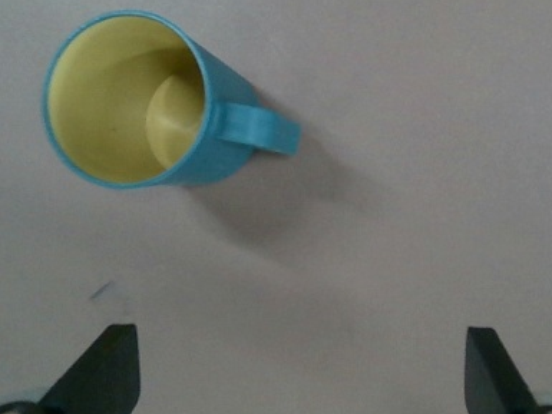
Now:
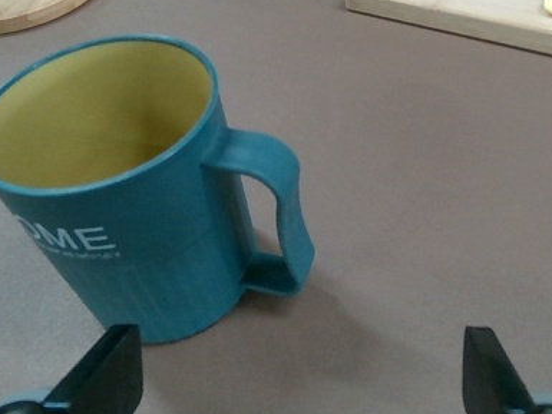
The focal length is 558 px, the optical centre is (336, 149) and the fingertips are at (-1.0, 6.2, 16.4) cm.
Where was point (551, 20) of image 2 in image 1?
out of view
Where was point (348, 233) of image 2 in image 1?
[325, 84]
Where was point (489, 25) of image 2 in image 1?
out of view
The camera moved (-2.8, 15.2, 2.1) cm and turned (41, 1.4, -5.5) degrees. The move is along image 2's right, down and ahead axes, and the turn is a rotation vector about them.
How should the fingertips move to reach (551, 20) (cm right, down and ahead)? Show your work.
Same point in image 1: out of view, so can't triangulate
Estimated depth ≈ 34.3 cm
Right of the camera = (x - centre x) * depth / focal length = (551 - 336) * 34.3 / 558 = 13.2 cm
Down from the camera = (y - centre y) * depth / focal length = (20 - 149) * 34.3 / 558 = -7.9 cm
Offset = (right, down, depth) - fingertips = (13.2, -7.9, 34.3) - (-1.0, 6.2, 16.4) = (14.2, -14.1, 17.9) cm
Between the fingers? no
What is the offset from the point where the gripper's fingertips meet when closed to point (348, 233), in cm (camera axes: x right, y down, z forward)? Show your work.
Same point in image 1: (325, 84)
Lens distortion: small
With the camera's turn undone = (325, 84) rotated by (-41, -1.4, 5.5) degrees = (292, 528)
Parallax in y = 528 - 233 = 295 px
Pixels from centre = 528 - 149 = 379 px
Depth = (focal length * move down - pixels from centre * move ahead) / parallax = (558 * 15.2 - 379 * 2.1) / 295 = (8481.6 - 795.9) / 295 = 7685.7 / 295 = 26.1 cm
Right of the camera = (x - centre x) * depth / focal length = (348 - 336) * 26.1 / 558 = 0.6 cm
Down from the camera = (y - centre y) * depth / focal length = (233 - 149) * 26.1 / 558 = 3.9 cm
Offset = (right, down, depth) - fingertips = (0.6, 3.9, 26.1) - (-1.0, 6.2, 16.4) = (1.6, -2.3, 9.7) cm
Between the fingers? no
